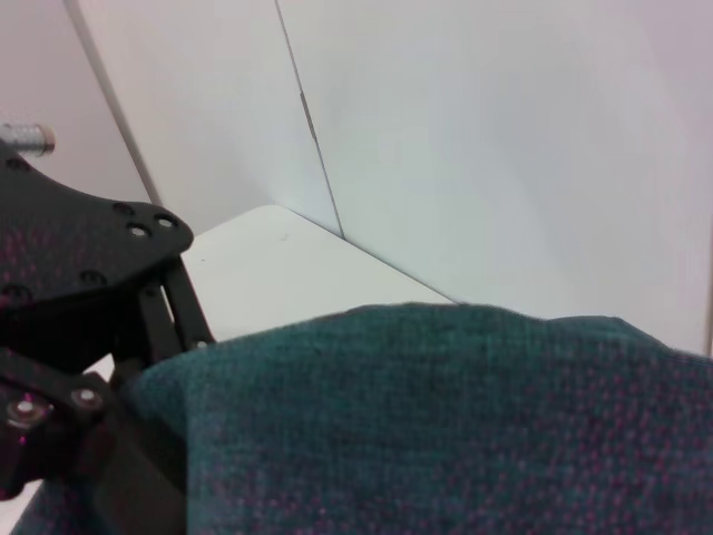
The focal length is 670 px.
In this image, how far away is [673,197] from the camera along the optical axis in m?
0.306

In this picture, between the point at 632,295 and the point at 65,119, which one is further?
the point at 65,119

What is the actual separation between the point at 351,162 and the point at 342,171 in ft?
0.083

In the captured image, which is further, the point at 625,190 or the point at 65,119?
the point at 65,119

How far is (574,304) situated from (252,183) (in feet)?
1.613

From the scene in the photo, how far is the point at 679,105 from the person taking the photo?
280 mm

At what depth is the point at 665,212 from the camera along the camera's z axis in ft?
1.031

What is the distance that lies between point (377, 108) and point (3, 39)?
3.512 feet

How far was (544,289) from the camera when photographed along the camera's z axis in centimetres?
43.0

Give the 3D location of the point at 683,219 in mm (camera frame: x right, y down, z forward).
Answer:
(144, -23, 307)

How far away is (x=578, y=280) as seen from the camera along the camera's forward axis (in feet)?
1.298

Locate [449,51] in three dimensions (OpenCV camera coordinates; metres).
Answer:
(0.049, -0.124, 0.387)

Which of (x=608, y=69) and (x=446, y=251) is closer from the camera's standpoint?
(x=608, y=69)

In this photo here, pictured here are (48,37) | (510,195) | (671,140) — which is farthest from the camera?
(48,37)

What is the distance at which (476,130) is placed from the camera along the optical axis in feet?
1.329

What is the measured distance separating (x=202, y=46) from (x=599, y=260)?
511 millimetres

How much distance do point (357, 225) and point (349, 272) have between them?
0.144 feet

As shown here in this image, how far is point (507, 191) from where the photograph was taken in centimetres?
41.0

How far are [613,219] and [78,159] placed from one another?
1.298 metres

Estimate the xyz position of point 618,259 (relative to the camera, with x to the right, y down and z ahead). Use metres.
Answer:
(0.134, -0.006, 0.357)

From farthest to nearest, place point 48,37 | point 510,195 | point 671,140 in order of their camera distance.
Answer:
point 48,37 → point 510,195 → point 671,140

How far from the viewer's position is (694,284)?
0.323 metres

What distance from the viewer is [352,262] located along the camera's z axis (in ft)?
2.080
